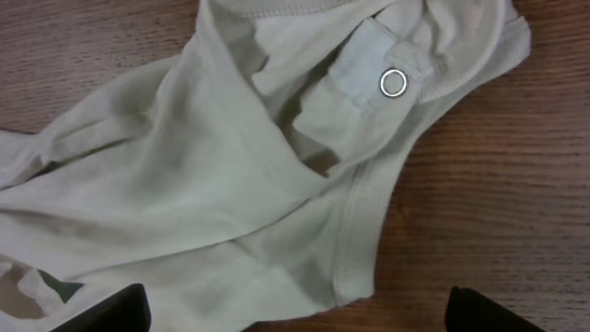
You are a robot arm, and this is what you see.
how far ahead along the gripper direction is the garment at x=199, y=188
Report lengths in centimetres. About 6.2 centimetres along the axis.
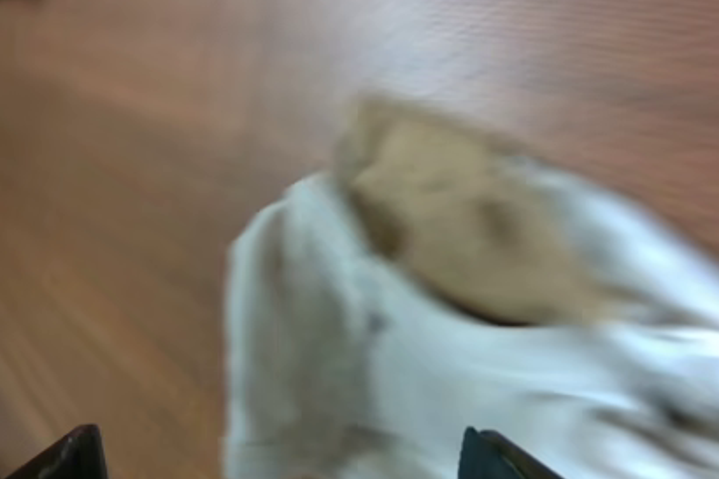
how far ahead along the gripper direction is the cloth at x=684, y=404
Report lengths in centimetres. About 5.8 centimetres along the axis.
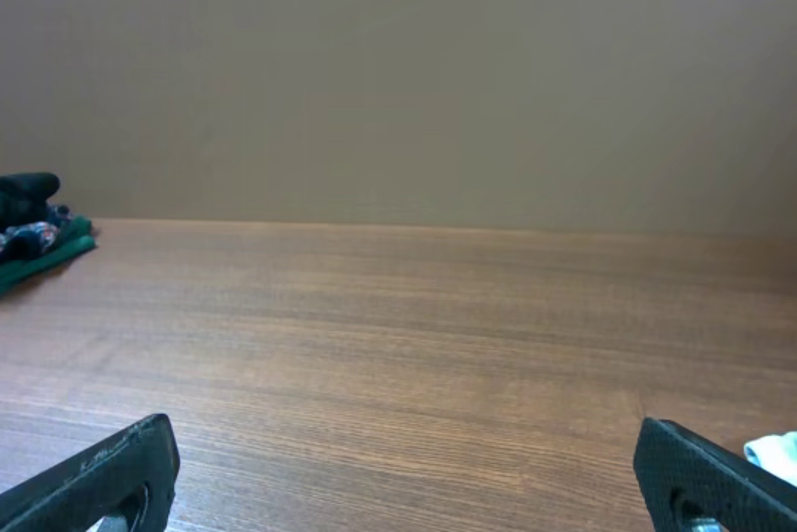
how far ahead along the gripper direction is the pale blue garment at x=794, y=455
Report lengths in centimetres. About 13.4 centimetres along the axis.
